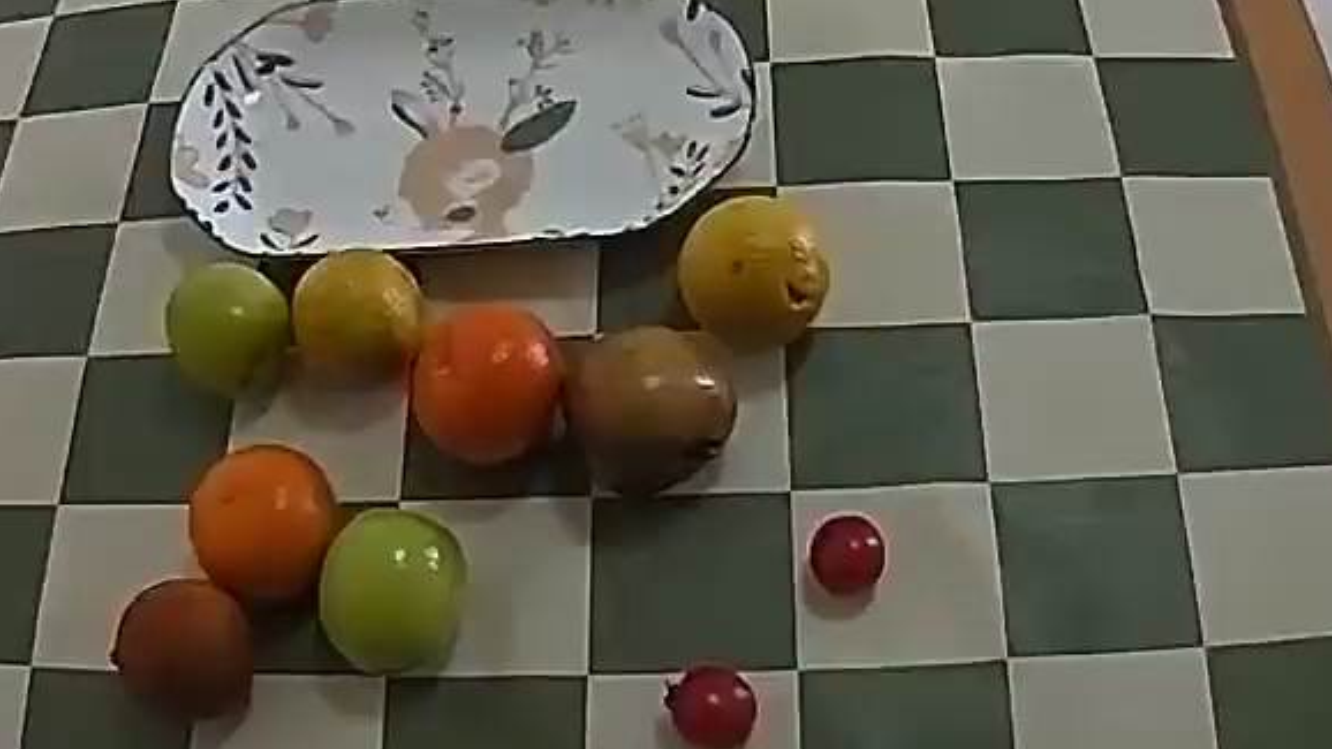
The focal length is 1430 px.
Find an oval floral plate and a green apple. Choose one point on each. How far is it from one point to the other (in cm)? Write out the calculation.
Oval floral plate: pixel (496, 107), depth ≈ 65.3 cm
Green apple: pixel (392, 577), depth ≈ 50.4 cm
Offset across the image ≈ 20.0 cm
Depth offset = 65.3 - 50.4 = 14.9 cm
Straight-line distance = √(offset across the image² + depth offset²) = √(20.0² + 14.9²) = 24.9 cm
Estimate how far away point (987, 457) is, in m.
0.564
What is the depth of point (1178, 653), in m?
0.520
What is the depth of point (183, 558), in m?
0.556
